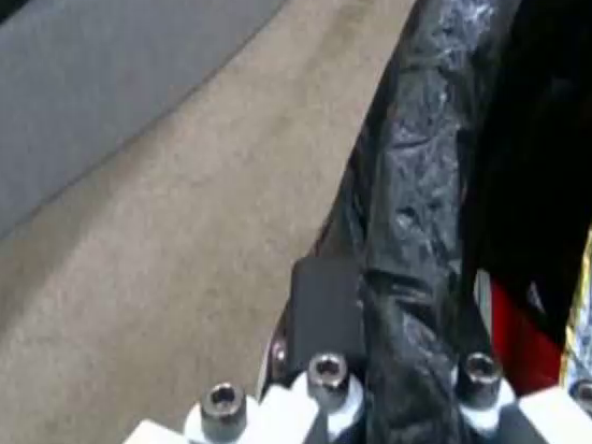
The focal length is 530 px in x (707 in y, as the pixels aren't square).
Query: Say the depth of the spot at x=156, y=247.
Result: Around 60.8 cm.
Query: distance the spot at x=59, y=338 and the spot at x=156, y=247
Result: They're about 12.5 cm apart.
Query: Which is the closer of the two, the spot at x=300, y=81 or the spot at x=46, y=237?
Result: Closer: the spot at x=46, y=237
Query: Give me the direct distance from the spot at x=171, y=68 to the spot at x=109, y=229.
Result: About 18.2 cm, straight-line.
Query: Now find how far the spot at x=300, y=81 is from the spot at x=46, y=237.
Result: It comes to 38.7 cm.
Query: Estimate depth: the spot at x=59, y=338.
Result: 53.6 cm, roughly.
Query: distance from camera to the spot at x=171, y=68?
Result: About 69.1 cm.
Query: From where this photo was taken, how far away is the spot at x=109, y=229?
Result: The spot at x=109, y=229 sits about 61.3 cm away.
